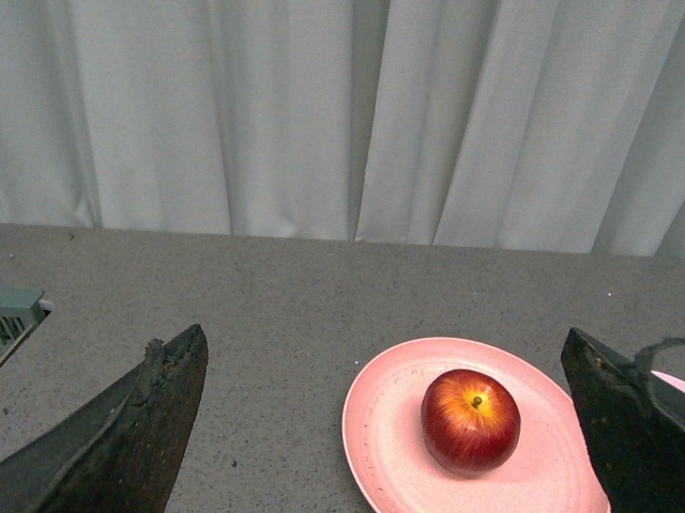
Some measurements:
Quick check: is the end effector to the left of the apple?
Yes.
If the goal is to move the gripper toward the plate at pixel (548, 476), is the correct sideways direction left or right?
Right.
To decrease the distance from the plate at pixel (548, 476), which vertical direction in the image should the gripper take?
Down.
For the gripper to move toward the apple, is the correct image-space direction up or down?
Down.
